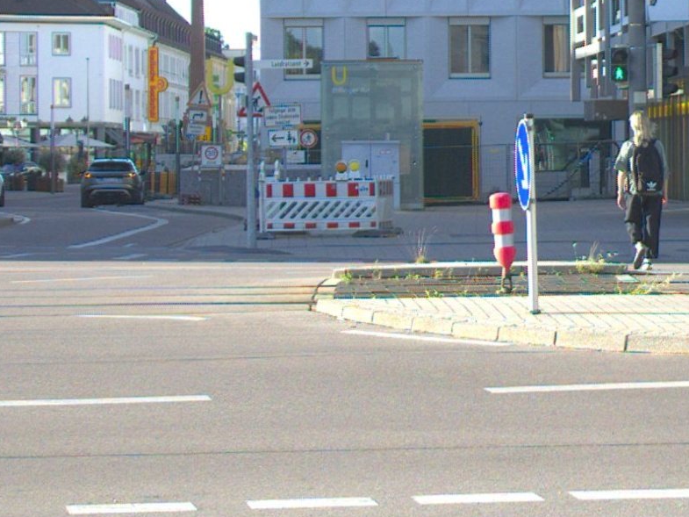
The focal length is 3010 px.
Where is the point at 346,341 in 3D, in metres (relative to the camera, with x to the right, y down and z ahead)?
(0.01, 0.52, 19.19)

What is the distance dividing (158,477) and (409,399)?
322 cm

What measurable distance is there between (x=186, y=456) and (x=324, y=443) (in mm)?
665

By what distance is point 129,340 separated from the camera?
1943 centimetres

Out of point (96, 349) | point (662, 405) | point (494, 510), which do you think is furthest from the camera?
point (96, 349)

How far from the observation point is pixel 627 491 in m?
12.2

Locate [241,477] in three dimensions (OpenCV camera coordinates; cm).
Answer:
(-43, 92, 1281)

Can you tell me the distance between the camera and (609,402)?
15.6m

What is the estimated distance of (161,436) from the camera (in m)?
14.2

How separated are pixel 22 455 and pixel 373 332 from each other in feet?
20.8

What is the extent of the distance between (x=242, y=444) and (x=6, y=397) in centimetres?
238

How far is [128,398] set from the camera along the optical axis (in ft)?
52.2

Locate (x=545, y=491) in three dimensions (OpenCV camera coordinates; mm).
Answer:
(824, 945, 12319)

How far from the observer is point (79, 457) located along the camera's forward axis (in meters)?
13.5

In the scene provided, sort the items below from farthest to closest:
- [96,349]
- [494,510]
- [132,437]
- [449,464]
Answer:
1. [96,349]
2. [132,437]
3. [449,464]
4. [494,510]

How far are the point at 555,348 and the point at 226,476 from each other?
6.17 m

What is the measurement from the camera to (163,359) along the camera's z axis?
18117 millimetres

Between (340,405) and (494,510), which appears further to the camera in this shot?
(340,405)

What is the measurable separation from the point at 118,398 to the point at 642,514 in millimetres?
4949

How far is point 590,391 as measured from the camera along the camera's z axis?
1599 centimetres

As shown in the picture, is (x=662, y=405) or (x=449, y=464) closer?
(x=449, y=464)

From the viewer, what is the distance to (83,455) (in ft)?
44.6

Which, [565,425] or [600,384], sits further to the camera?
[600,384]
